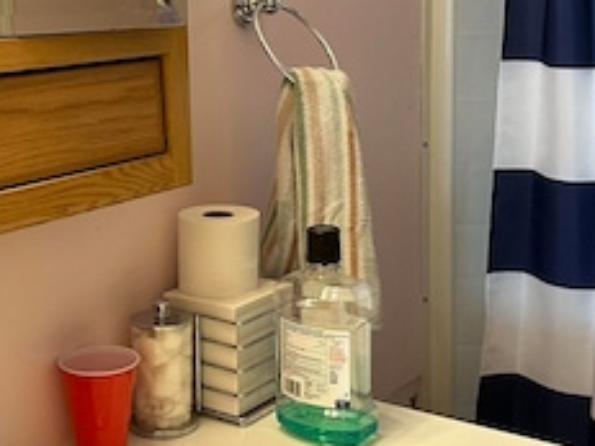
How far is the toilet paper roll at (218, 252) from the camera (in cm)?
141.0
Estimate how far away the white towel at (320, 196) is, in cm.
145.3
